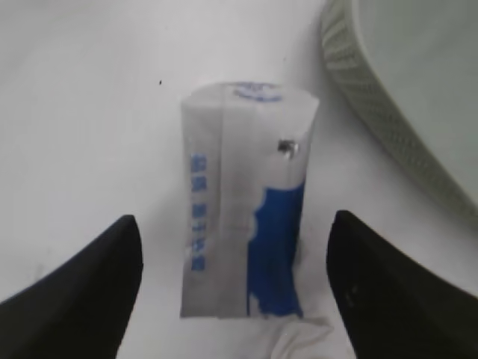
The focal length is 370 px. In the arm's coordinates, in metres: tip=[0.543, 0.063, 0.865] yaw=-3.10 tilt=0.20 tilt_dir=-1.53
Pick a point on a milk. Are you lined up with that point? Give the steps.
Milk: at (243, 201)
Spot straight below the gripper: (237, 242)
Gap right in the picture ~ 0.002 m
Gap up in the picture ~ 0.017 m
Picture right, in the arm's axes = (cos(yaw), sin(yaw)) = (cos(-3.10), sin(-3.10)) = (-0.999, -0.042)
Picture up, in the arm's axes = (-sin(yaw), cos(yaw)) = (0.042, -0.999)
Move = gap right * picture right + gap up * picture up = 0.002 * (-0.999, -0.042) + 0.017 * (0.042, -0.999) = (-0.001, -0.017) m
Target = tip + move = (0.543, 0.063) + (-0.001, -0.017) = (0.542, 0.046) m
Length of the move = sqrt((-0.001)**2 + (-0.017)**2) = 0.017 m
Lined up (within 0.02 m)? 0.017 < 0.02, so yes
